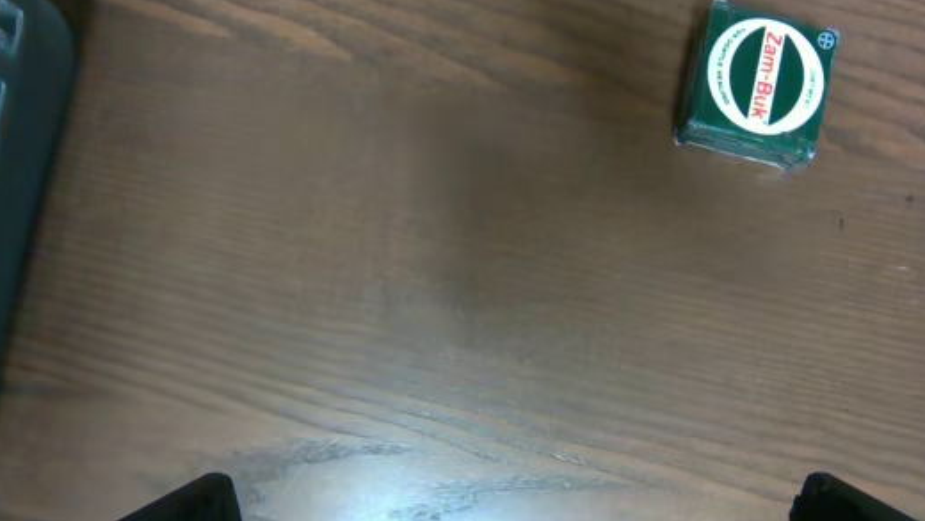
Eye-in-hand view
Which direction must the dark green box at (758, 86) be moved, horizontally, to be centred in the photograph?
left
If the gripper has to avoid the dark green box at (758, 86), which way should it move vertically in the image, up or down?
down
